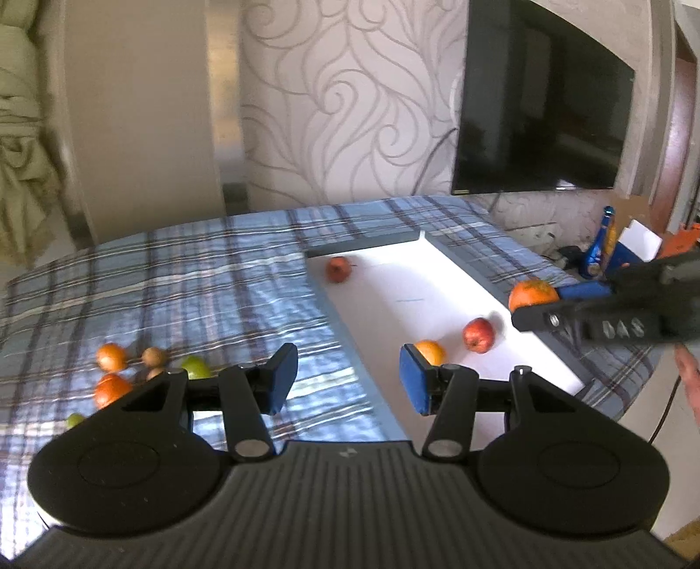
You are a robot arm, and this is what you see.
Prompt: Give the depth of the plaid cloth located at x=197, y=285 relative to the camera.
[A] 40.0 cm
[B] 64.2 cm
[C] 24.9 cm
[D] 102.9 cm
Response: A

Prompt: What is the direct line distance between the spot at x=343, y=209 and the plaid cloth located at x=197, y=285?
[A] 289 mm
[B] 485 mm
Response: A

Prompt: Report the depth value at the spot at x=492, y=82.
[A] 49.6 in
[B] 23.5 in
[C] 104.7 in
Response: B

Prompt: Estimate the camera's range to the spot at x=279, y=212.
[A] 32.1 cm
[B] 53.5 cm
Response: B

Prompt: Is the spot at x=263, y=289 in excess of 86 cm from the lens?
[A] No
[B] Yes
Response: A

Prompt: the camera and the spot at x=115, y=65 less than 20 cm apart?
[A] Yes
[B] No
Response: B

